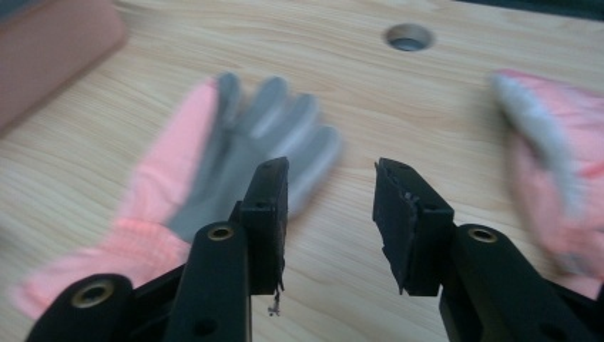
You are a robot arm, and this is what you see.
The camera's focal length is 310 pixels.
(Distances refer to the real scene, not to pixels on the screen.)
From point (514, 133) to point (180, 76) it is 294 mm.
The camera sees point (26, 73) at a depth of 276 mm.
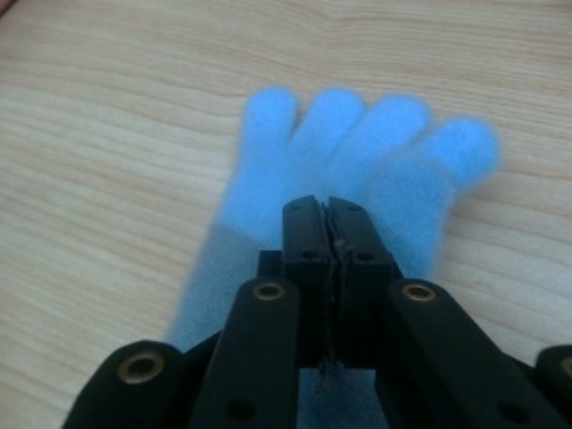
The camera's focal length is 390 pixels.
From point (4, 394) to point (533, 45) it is 211 mm.
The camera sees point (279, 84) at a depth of 152 mm.
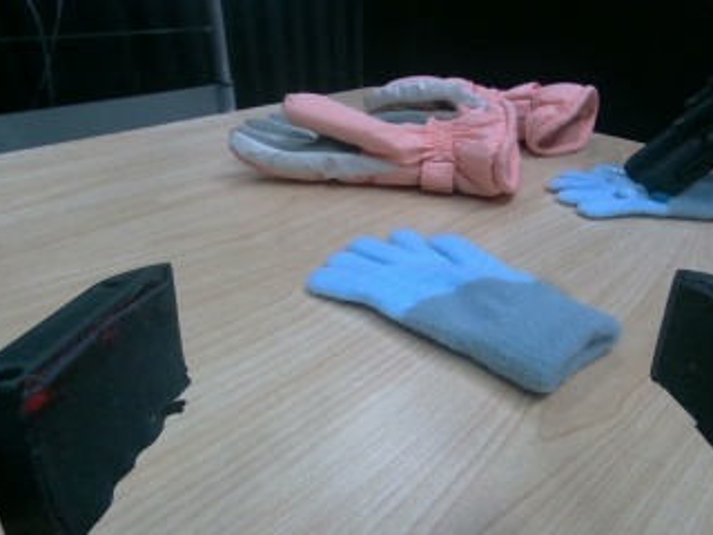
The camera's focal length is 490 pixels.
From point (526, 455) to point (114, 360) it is 131 mm.
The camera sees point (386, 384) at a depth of 183 mm.
